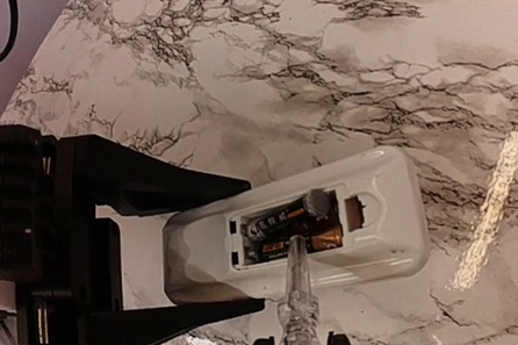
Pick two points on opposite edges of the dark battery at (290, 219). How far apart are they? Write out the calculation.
True span ≈ 1.2 cm
Endpoints: (283, 205), (296, 232)
Apparent span = sqrt((296 - 283)^2 + (232 - 205)^2) = 30 px
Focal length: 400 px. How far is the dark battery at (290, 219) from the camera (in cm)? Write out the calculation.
Distance = focal length * true span / apparent span = 400 * 1.2 / 30 = 16.0 cm
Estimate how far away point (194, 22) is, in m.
0.376
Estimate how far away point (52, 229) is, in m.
0.139
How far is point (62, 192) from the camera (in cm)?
14.5
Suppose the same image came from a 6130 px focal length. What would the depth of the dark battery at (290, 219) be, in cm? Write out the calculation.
Distance = focal length * true span / apparent span = 6130 * 1.2 / 30 = 245.2 cm
